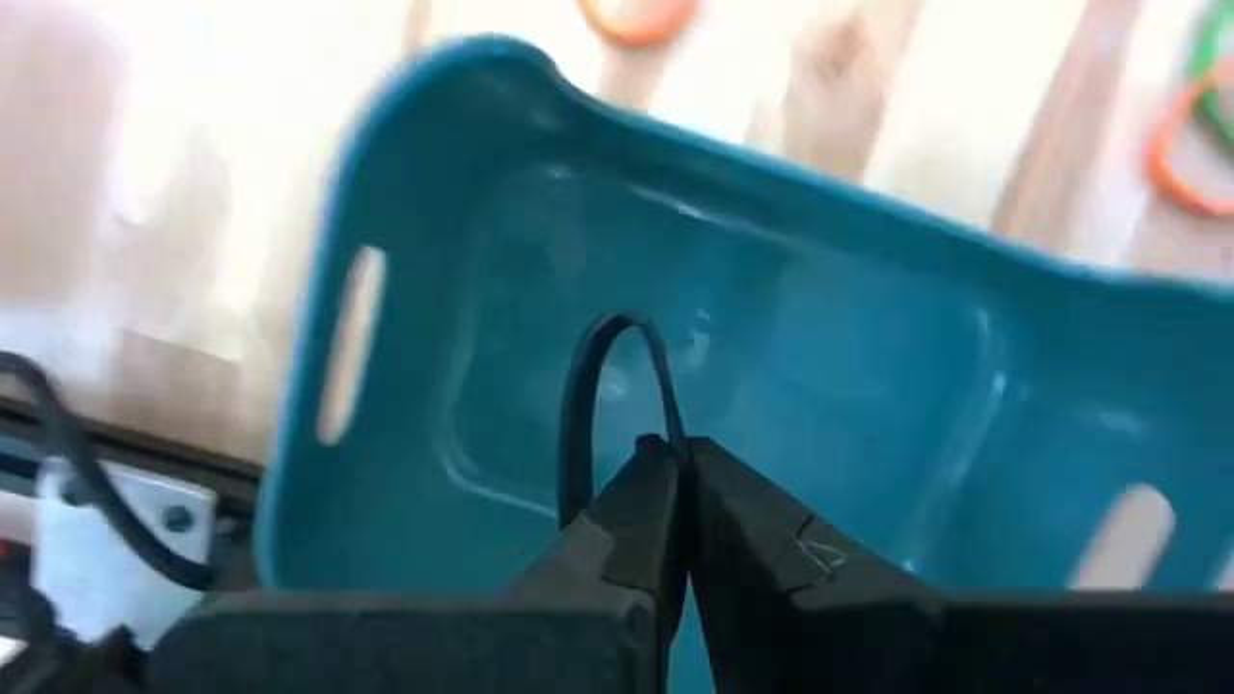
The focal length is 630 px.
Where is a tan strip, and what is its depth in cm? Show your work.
Position in the image: (1034, 213)
Edges: (1043, 108), (1102, 128)
Size in the image = sqrt((1102 - 1043)^2 + (128 - 108)^2) = 62 px
Actual size ≈ 2.0 cm
Distance = focal length * actual size / size in the image = 630 * 2.0 / 62 = 20.3 cm
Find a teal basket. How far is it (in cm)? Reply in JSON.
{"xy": [957, 384], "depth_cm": 20.4}
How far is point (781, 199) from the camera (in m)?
0.17
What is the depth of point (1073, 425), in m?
0.19
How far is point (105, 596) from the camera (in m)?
0.19
